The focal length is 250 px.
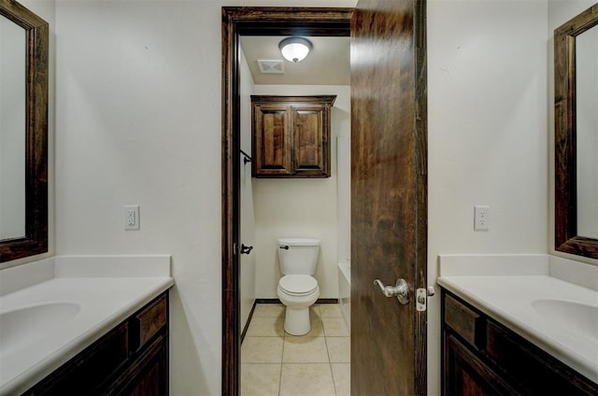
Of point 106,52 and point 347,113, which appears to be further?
point 347,113

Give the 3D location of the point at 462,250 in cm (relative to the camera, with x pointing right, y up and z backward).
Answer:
(77, -25, -118)

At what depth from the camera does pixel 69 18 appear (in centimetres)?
119

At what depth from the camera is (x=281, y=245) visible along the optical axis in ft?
8.73

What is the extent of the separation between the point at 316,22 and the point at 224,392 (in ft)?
6.05

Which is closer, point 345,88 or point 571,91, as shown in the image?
point 571,91

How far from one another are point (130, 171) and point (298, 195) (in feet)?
5.84

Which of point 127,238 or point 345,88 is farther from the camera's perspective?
point 345,88

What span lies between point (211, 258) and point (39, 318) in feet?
1.99

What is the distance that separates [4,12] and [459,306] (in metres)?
2.12

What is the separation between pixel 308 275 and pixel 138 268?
158cm

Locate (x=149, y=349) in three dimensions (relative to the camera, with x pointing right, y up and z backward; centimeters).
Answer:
(-61, -62, -102)

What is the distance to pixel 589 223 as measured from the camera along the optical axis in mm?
1036

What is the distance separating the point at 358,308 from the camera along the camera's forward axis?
4.09ft

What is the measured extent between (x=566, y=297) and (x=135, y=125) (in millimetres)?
1934

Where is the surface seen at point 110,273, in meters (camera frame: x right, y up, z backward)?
(-0.88, -0.35, -1.18)

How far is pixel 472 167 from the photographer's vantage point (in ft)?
3.87

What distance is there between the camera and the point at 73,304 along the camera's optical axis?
36.1 inches

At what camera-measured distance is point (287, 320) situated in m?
2.22

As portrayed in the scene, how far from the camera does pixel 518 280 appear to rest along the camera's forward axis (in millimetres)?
1104

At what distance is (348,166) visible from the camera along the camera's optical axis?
256 cm
